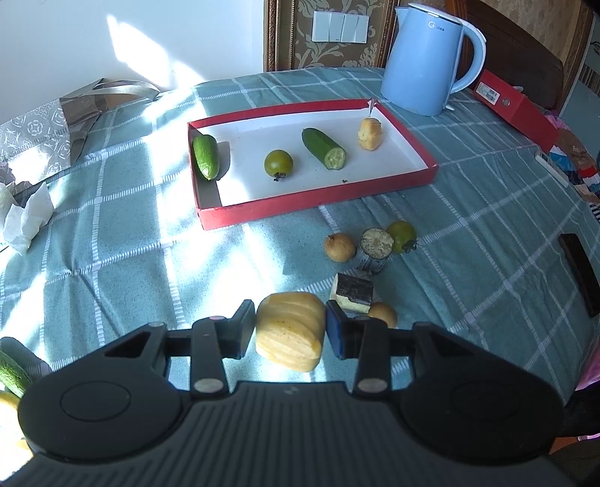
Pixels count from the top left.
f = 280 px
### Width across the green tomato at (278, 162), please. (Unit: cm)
3.4

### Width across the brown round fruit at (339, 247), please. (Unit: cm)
2.9

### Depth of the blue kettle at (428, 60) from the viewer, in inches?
16.2

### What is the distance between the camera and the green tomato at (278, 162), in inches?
12.5

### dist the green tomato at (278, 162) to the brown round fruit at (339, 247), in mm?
126

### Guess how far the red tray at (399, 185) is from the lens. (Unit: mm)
335

